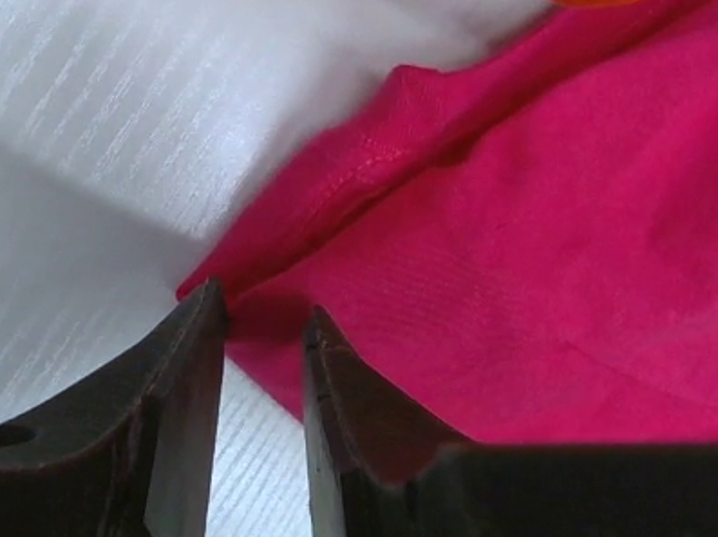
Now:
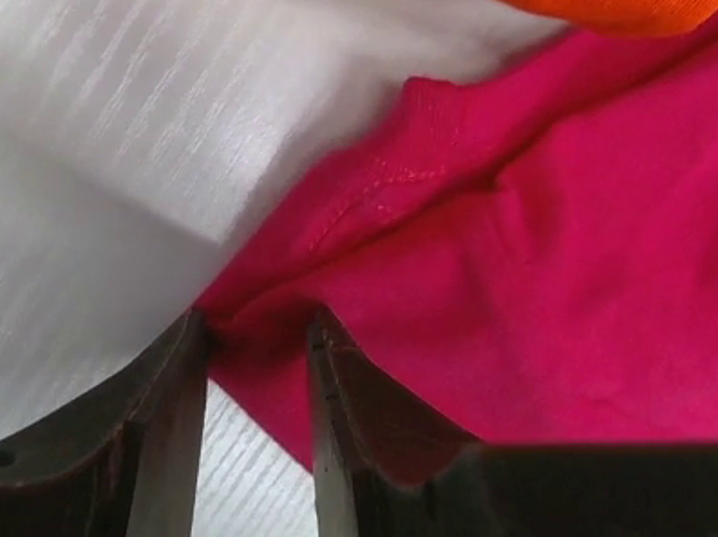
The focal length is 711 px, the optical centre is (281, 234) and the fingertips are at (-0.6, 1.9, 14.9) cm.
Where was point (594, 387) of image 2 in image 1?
[563, 333]
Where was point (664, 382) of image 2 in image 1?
[623, 327]
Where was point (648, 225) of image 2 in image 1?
[609, 186]
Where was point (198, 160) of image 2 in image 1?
[182, 162]
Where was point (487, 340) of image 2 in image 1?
[469, 296]
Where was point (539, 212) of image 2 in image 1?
[513, 178]
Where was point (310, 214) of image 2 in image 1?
[306, 189]
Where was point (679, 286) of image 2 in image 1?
[636, 243]
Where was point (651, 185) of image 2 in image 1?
[613, 149]
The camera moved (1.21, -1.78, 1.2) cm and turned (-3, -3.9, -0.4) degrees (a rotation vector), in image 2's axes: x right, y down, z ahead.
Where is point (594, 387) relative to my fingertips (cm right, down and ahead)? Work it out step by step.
Match in image 1: (563, 333)
Lens distortion: small
Corrected for the turn = (563, 333) rotated by (3, 3.9, 0.4) degrees = (618, 300)
Disparity in y = 300 - 387 = -87 px
Pixels from centre = 300 - 234 = 66 px
Depth = (focal length · move down - pixels from centre · move ahead) / disparity = (711 · (-1.78) - 66 · 1.2) / (-87) = (-1265.58 - 79.2) / (-87) = -1344.78 / (-87) = 15.5 cm
Right of the camera = (x - centre x) · depth / focal length = (594 - 281) · 15.5 / 711 = 6.8 cm
Down from the camera = (y - centre y) · depth / focal length = (387 - 234) · 15.5 / 711 = 3.3 cm
From the fingertips = (right, down, depth) - fingertips = (6.8, 3.3, 15.5) - (-0.6, 1.9, 14.9) = (7.4, 1.4, 0.6) cm
If I closed now, would that point be between the fingertips? no
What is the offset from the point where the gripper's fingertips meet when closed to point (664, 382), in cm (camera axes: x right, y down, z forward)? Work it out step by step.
Match in image 1: (623, 327)
Lens distortion: small
Corrected for the turn = (623, 327) rotated by (3, 3.9, 0.4) degrees = (682, 295)
Disparity in y = 295 - 382 = -87 px
Pixels from centre = 295 - 234 = 61 px
Depth = (focal length · move down - pixels from centre · move ahead) / disparity = (711 · (-1.78) - 61 · 1.2) / (-87) = (-1265.58 - 73.2) / (-87) = -1338.78 / (-87) = 15.4 cm
Right of the camera = (x - centre x) · depth / focal length = (664 - 281) · 15.4 / 711 = 8.3 cm
Down from the camera = (y - centre y) · depth / focal length = (382 - 234) · 15.4 / 711 = 3.2 cm
From the fingertips = (right, down, depth) - fingertips = (8.3, 3.2, 15.4) - (-0.6, 1.9, 14.9) = (8.9, 1.3, 0.5) cm
If I closed now, would that point be between the fingertips? no
